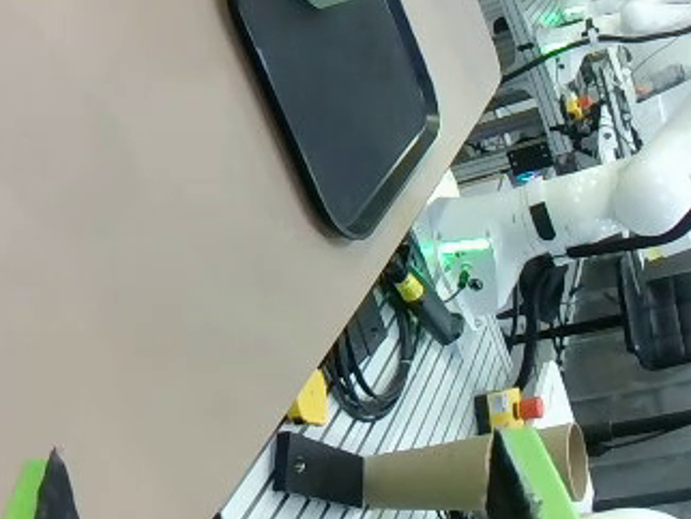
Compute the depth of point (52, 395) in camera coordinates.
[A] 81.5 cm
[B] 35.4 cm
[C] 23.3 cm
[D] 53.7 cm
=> B
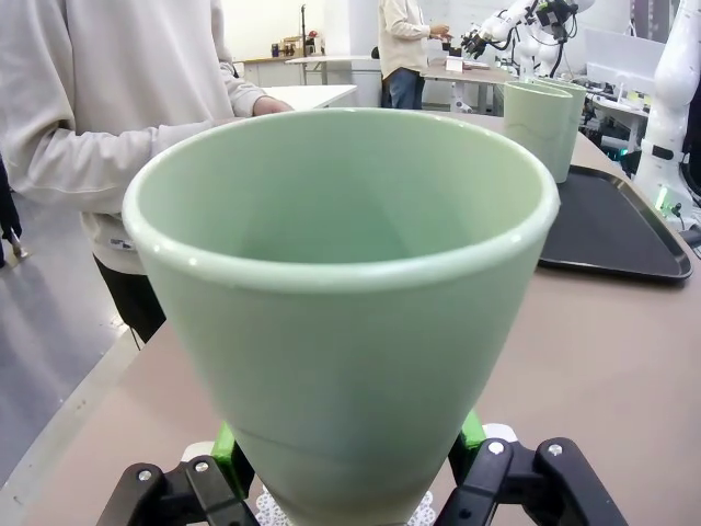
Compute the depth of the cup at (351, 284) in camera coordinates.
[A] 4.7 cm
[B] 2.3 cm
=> A
